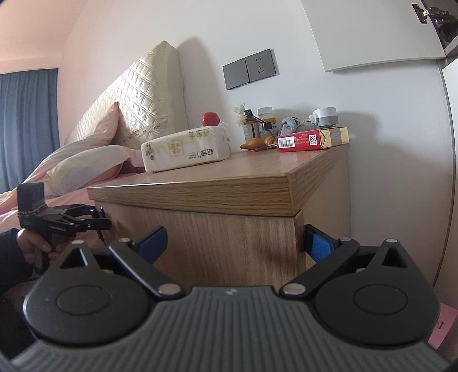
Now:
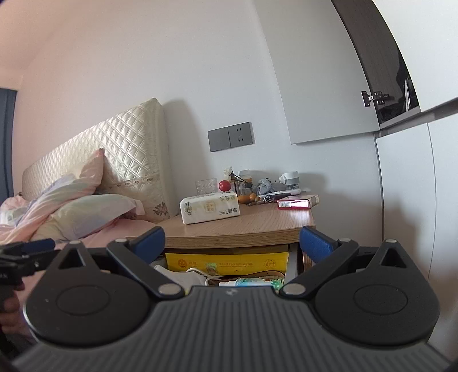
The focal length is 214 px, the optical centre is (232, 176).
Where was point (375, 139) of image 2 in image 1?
[441, 70]
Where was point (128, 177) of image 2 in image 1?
[137, 127]
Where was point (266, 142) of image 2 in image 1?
[292, 71]
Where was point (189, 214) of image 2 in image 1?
[150, 158]
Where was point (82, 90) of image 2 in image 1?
[106, 52]
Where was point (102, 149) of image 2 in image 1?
[117, 103]
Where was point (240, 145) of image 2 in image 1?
[261, 78]
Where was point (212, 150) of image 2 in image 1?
[229, 87]
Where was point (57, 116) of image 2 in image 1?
[89, 82]
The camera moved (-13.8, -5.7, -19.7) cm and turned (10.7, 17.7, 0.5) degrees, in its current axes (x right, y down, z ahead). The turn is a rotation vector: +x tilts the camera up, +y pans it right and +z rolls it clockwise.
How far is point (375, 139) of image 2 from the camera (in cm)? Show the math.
Match in image 1: (441, 70)
Lens distortion: too large to triangulate
Depth ≈ 65.8 cm
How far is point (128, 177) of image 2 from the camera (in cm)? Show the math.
Match in image 1: (137, 127)
Lens distortion: too large to triangulate
Depth ≈ 80.7 cm
